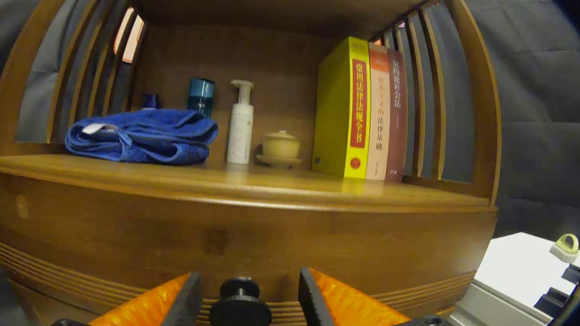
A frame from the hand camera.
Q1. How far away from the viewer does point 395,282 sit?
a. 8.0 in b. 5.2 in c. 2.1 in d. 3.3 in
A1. a

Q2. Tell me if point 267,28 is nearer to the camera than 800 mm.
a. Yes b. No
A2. a

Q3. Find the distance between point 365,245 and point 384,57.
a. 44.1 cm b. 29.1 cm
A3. a

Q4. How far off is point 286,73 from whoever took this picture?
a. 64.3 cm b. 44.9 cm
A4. a

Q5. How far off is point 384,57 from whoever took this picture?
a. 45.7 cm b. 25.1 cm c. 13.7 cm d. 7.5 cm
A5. a

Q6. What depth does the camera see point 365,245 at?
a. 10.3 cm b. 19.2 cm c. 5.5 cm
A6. b

